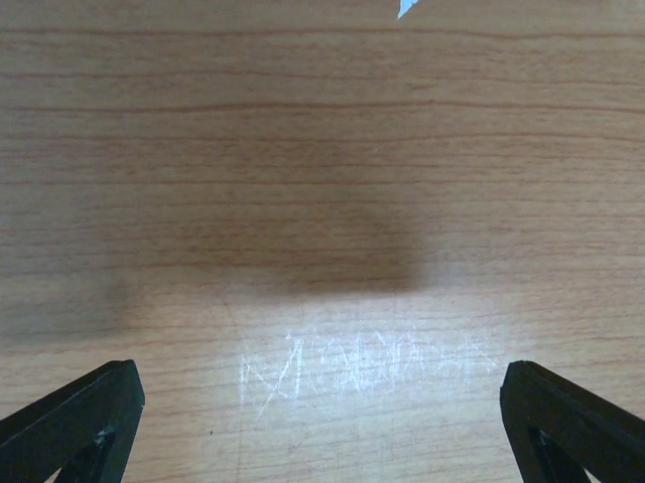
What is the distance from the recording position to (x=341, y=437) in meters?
0.129

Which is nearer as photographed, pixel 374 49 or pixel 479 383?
pixel 374 49

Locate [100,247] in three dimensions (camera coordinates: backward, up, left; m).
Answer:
(-0.104, -0.001, 0.058)

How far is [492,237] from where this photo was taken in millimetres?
119

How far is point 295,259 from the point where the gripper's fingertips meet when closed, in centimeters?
3.5

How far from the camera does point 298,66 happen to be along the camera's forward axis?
100 mm

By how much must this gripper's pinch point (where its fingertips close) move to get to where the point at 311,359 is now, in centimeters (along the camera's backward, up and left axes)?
(-2.5, -0.1, 0.3)

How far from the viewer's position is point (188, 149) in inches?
3.99

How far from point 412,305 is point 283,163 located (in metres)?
0.057

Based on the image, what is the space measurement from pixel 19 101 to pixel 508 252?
0.138 m

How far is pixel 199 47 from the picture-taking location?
96 mm

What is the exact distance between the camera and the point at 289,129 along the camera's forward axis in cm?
10.3

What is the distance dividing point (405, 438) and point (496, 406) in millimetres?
33

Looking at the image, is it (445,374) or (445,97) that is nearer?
(445,97)

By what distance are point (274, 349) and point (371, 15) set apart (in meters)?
0.096

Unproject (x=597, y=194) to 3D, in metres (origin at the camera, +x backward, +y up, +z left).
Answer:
(-0.120, 0.015, -0.086)

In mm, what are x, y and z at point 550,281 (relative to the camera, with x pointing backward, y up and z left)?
(-125, -12, -74)

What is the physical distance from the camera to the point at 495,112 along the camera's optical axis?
110 millimetres

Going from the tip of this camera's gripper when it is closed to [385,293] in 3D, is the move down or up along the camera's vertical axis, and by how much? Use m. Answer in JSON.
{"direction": "up", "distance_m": 0.019}

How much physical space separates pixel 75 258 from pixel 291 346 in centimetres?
6.5

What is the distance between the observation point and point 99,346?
0.111 m

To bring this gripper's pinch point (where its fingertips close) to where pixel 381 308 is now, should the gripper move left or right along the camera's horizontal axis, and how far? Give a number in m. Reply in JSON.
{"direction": "right", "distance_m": 0.018}

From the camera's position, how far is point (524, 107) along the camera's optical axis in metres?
0.110

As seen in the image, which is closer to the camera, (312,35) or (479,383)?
(312,35)
